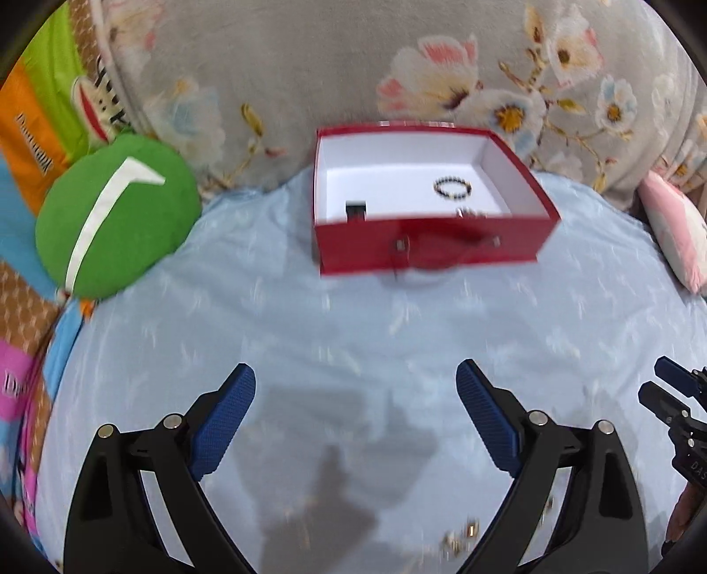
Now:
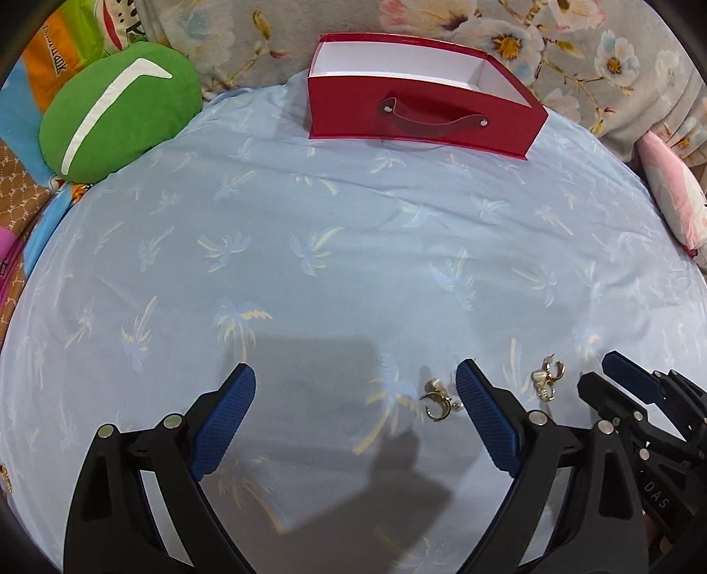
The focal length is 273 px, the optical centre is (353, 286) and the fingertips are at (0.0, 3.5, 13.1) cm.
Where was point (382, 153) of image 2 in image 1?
[398, 297]
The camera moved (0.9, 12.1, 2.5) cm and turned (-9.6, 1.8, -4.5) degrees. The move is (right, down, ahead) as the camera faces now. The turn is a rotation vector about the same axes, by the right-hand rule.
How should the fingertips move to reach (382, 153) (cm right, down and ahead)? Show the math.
In image 1: (398, 297)
Lens distortion: too large to triangulate
Depth ≈ 29.2 cm
Right of the camera ≈ 3.5 cm
Down from the camera ≈ -15.6 cm
Offset = (right, down, depth) - fingertips = (3.5, -15.6, 29.2) - (0.0, 3.5, 13.1) = (3.5, -19.1, 16.1) cm
Between the fingers? no
